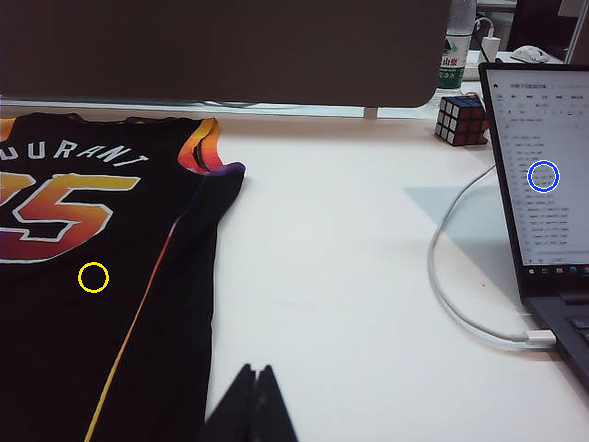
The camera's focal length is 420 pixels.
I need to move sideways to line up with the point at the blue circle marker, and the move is 0.199m right.
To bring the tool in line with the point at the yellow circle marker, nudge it left.
